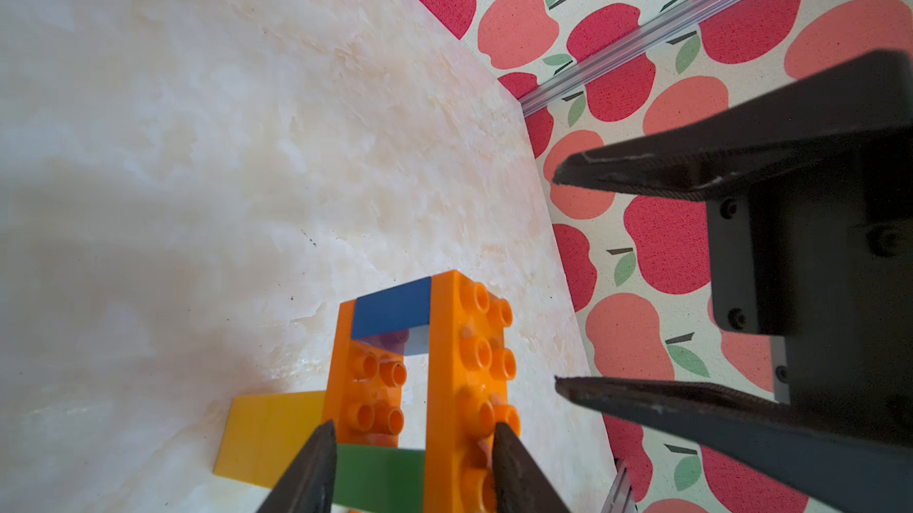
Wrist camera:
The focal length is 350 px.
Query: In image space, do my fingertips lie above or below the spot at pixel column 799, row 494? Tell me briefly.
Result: The fingertips appear above the spot at pixel column 799, row 494 in the picture.
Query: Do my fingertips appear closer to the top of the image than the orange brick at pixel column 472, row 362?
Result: No.
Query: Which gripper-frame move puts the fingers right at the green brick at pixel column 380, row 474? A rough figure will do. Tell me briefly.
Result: About 1 cm left, 0 cm down and 1 cm back.
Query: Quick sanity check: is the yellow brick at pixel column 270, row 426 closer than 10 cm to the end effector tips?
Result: yes
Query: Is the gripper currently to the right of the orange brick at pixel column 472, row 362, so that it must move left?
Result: no
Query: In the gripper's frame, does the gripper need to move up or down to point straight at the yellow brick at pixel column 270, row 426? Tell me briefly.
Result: The gripper should go down.
